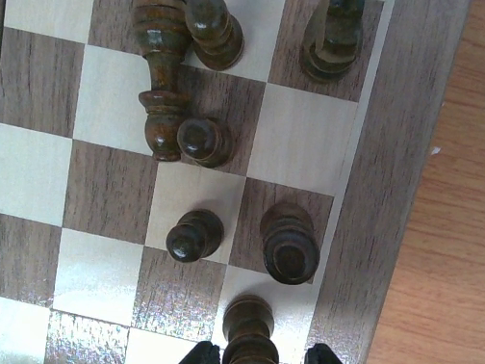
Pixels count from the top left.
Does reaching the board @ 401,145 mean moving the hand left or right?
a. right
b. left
a. right
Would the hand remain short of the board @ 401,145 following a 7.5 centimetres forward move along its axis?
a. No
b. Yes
a. No
